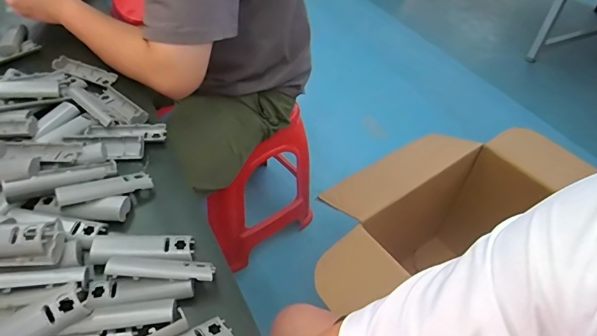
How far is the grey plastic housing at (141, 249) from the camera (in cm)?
43.8
